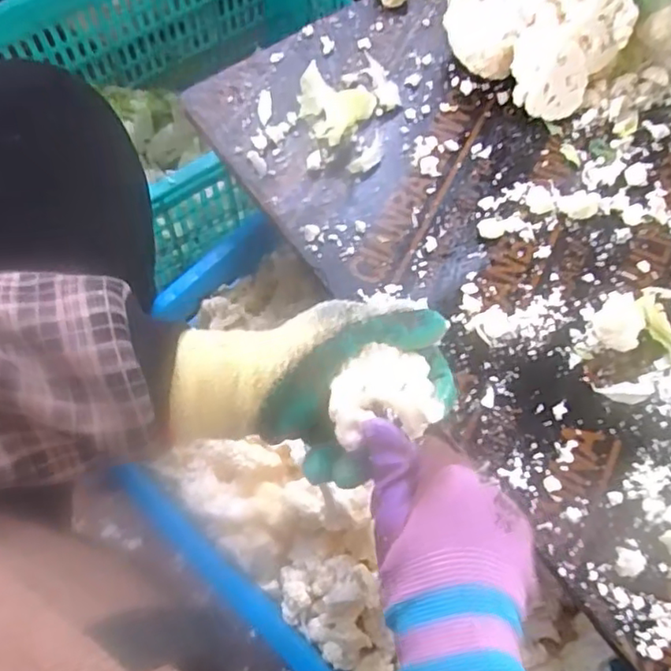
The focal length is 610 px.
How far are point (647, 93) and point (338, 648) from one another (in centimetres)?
54.6

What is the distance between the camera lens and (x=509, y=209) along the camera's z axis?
1.724 ft

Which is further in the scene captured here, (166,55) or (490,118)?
(166,55)

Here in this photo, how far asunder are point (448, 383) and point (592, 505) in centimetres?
14.7

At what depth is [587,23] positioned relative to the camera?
21.03 inches

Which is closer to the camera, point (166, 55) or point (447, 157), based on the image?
point (447, 157)

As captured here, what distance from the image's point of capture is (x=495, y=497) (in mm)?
311

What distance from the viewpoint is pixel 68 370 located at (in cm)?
30.5

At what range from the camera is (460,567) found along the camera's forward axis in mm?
290

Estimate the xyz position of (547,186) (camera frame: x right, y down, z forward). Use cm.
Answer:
(17.5, -12.2, 53.3)

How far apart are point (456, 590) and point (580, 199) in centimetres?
36.4

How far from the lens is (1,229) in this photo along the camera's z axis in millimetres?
401

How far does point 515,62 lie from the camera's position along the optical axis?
1.805 feet

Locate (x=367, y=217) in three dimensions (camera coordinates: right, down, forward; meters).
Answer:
(0.025, -0.096, 0.519)

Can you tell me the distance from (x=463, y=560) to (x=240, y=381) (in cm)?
14.6

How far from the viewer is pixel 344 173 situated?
54.2cm

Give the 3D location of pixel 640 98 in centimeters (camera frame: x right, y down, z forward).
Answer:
(26.8, -20.7, 57.5)

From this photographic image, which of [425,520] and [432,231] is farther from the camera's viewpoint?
[432,231]

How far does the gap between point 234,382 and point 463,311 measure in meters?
0.220

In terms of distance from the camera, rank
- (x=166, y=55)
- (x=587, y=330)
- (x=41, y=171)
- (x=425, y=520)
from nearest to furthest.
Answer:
(x=425, y=520) → (x=41, y=171) → (x=587, y=330) → (x=166, y=55)

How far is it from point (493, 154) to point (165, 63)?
0.656 m

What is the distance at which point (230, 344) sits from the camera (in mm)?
338

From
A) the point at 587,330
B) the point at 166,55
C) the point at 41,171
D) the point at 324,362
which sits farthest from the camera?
the point at 166,55
